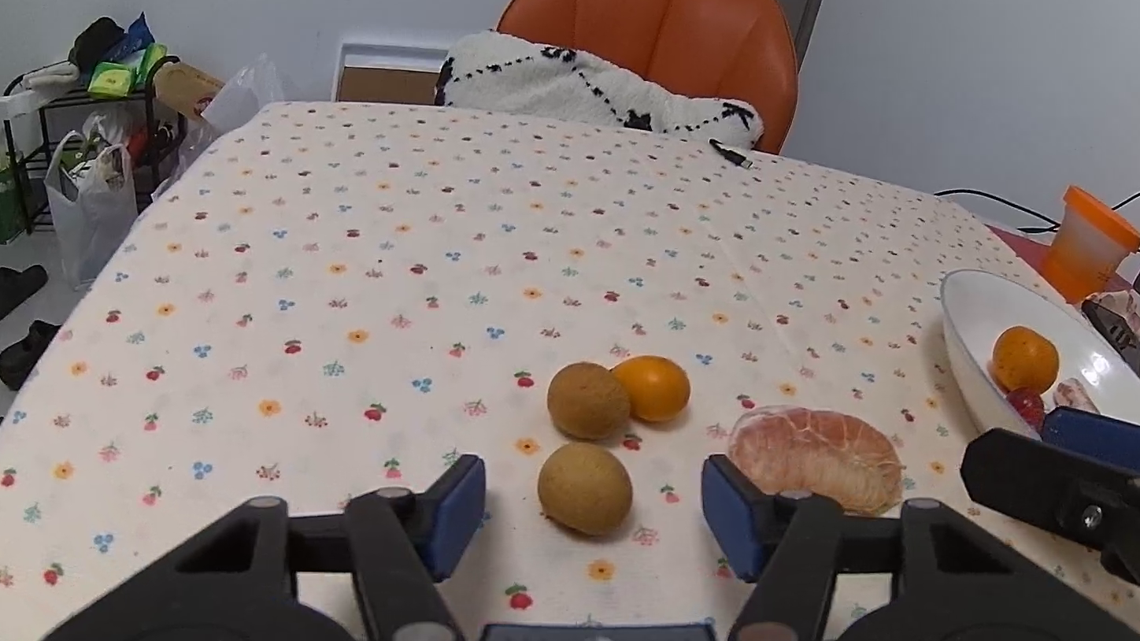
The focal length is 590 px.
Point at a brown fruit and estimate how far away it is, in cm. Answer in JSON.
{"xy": [582, 483], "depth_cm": 16.0}
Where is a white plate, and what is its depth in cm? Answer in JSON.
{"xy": [980, 301], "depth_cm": 31.1}
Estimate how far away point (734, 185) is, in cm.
43.2
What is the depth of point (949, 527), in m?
0.08
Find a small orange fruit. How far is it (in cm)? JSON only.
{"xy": [656, 387], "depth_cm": 20.4}
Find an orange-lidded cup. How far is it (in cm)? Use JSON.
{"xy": [1094, 241], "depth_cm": 41.8}
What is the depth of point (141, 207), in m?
1.23
